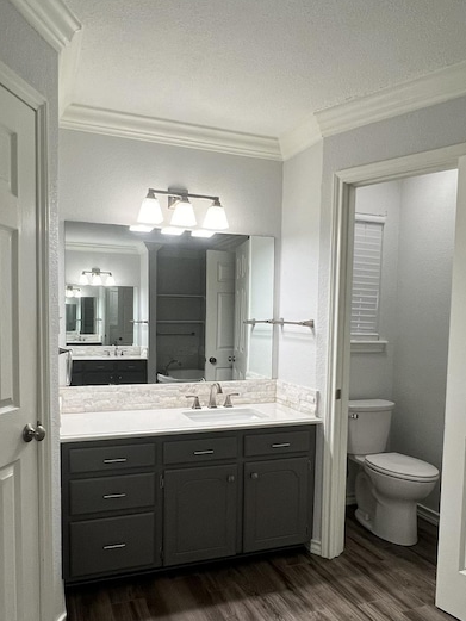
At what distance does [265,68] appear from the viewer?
2.38m

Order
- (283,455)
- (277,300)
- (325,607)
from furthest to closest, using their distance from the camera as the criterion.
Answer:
(277,300) → (283,455) → (325,607)

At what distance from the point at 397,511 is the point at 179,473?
1445mm

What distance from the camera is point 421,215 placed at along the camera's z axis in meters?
3.55

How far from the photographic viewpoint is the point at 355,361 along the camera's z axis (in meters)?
3.57

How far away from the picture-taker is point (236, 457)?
2.64 metres

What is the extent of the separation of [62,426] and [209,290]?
1.24 m

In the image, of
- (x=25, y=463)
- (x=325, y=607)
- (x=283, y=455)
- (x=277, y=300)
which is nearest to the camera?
(x=25, y=463)

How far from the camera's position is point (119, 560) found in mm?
2403

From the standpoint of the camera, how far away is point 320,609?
2.28 m

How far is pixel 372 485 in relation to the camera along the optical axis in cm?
325

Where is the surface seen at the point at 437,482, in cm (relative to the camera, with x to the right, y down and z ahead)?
(136, 114, 328)

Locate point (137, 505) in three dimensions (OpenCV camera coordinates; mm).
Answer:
(-469, 968, 2445)

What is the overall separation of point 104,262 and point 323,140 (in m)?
1.42

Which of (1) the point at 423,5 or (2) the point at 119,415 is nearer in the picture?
(1) the point at 423,5

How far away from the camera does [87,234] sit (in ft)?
9.80

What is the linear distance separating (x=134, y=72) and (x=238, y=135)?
2.95ft

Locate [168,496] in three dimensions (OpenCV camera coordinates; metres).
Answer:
(-0.32, 0.94, 2.51)

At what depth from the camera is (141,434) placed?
2444 mm

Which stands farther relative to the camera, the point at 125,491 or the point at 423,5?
the point at 125,491

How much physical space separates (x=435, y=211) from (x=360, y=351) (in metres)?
1.04

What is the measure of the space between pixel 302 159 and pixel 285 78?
735mm

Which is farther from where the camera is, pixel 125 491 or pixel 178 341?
pixel 178 341
